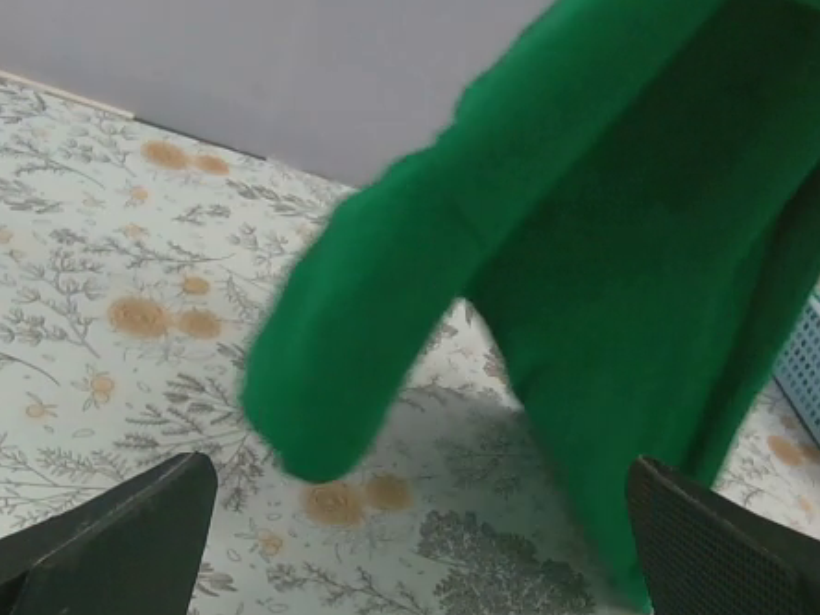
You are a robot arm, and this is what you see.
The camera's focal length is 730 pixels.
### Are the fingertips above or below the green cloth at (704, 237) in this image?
below

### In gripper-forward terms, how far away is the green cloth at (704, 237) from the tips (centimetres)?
19.7 cm

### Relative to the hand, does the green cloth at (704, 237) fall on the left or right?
right

